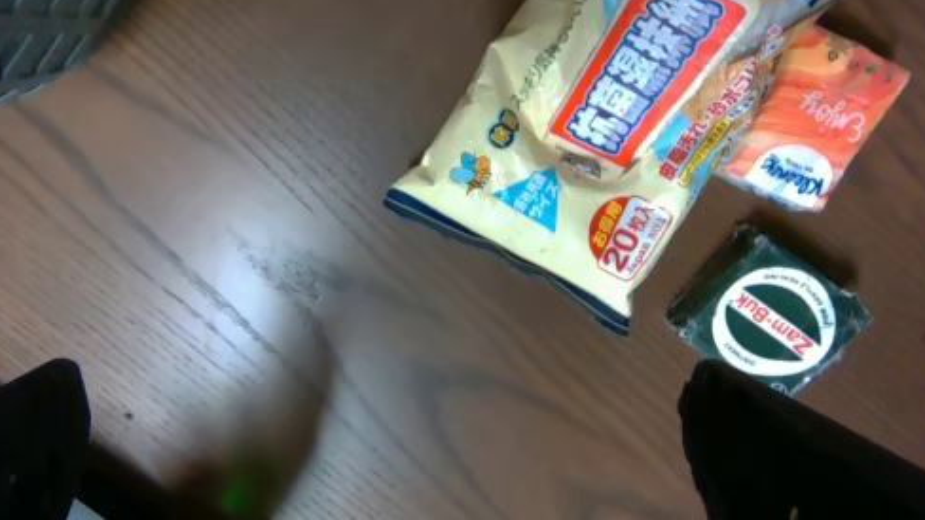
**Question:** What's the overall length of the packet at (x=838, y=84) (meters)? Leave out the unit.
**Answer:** 0.076

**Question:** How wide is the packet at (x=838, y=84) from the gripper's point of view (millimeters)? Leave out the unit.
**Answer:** 47

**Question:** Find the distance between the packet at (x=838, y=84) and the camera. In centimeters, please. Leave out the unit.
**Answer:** 26.4

